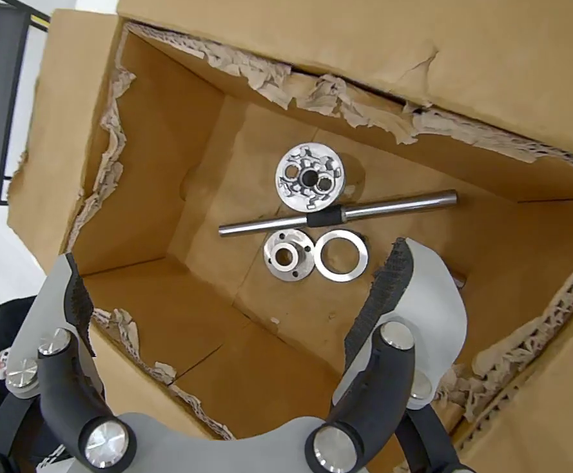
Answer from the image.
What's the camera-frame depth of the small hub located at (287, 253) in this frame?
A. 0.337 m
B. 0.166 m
A
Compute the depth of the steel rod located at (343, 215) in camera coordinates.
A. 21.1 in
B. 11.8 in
B
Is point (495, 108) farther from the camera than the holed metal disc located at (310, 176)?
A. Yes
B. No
B
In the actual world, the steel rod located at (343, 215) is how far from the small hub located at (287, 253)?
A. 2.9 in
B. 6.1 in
A
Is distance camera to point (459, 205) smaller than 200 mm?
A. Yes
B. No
B
